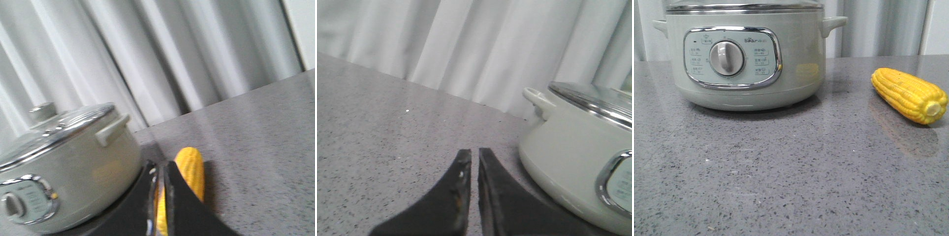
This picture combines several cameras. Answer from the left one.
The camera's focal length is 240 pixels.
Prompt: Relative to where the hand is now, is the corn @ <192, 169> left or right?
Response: right

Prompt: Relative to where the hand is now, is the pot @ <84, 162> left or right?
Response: left

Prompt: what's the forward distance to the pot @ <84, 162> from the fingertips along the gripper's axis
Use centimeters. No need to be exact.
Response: ~21 cm

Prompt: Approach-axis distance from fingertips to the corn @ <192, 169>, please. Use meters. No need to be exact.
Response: ~0.17 m

